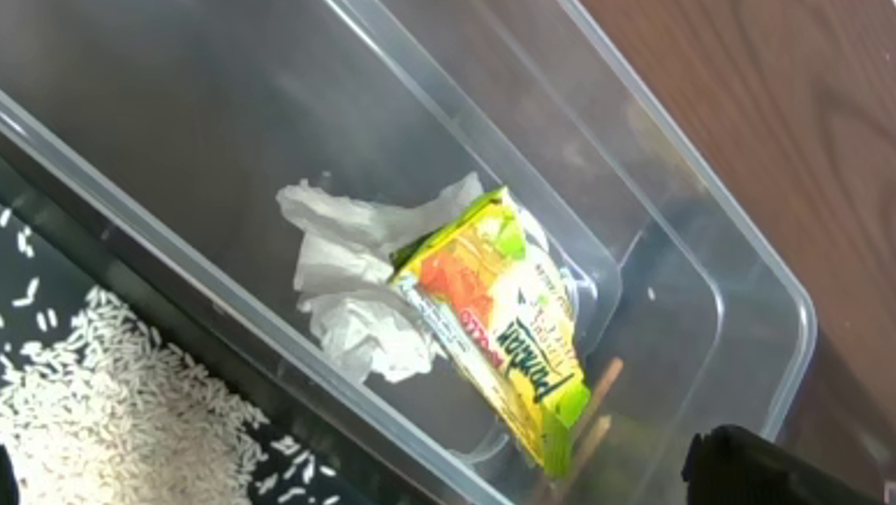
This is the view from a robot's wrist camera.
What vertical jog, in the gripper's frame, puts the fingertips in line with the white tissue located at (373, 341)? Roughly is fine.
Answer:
88 mm down
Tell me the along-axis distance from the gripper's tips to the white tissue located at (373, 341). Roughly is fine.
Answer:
~145 mm
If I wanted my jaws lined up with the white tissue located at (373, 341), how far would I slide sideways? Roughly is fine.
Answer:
10 mm to the right
